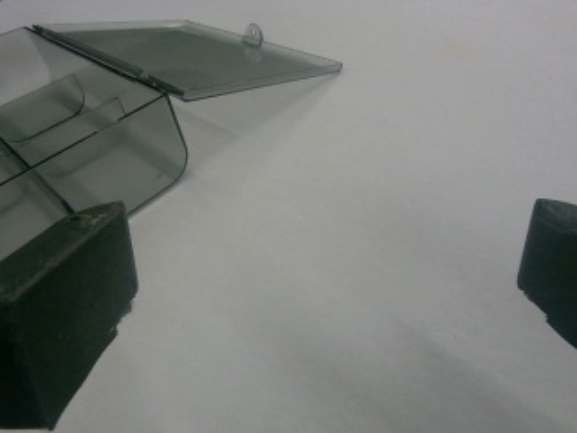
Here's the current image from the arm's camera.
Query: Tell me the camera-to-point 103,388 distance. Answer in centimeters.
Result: 13.0 centimetres
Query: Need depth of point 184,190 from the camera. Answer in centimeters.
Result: 19.6 centimetres
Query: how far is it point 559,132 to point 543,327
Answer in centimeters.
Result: 11.4 centimetres
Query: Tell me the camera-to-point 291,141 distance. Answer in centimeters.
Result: 21.3 centimetres
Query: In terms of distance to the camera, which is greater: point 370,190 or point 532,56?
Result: point 532,56
